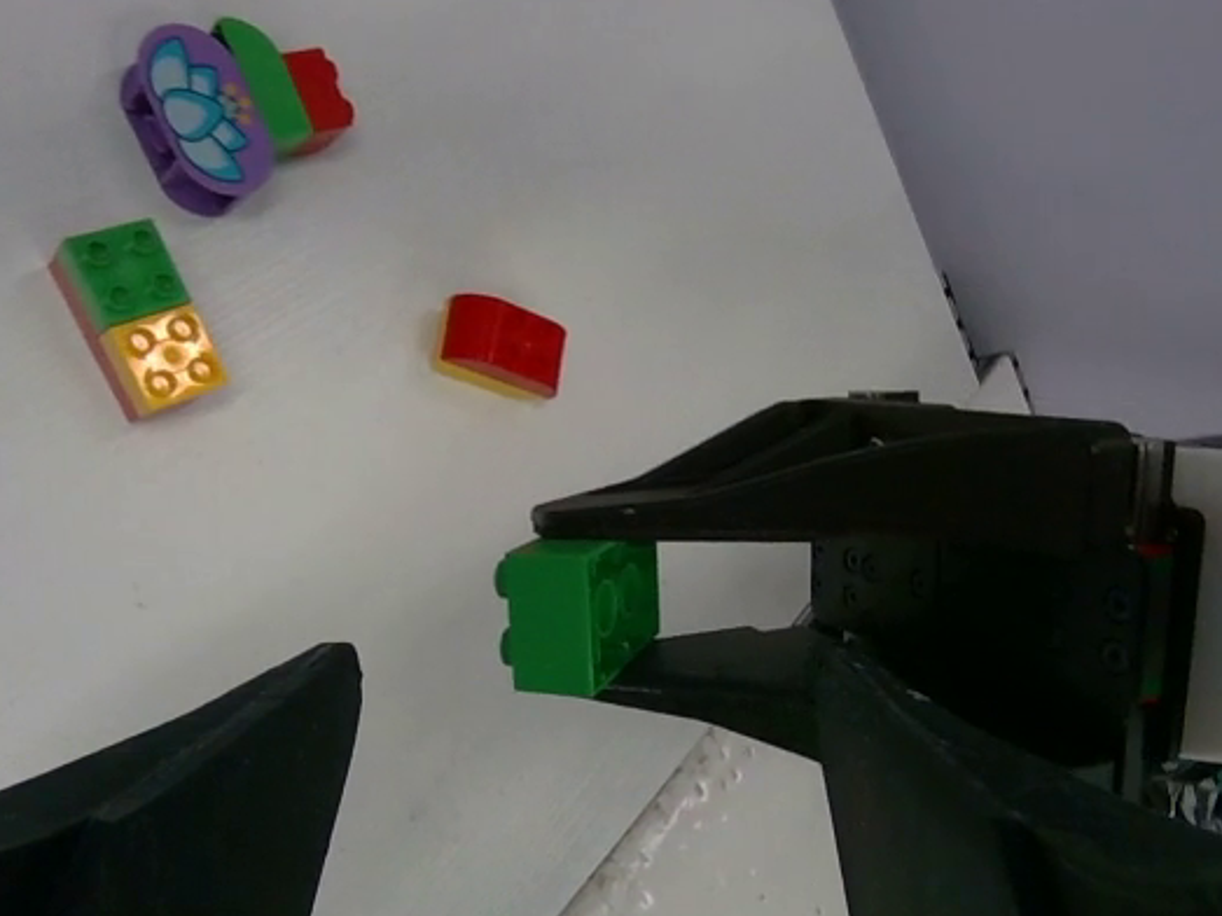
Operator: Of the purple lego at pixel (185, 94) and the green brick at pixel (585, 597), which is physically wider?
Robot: the purple lego
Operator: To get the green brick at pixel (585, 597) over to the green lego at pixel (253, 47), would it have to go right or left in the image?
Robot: left
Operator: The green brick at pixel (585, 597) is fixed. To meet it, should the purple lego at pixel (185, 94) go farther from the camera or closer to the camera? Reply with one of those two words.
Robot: closer
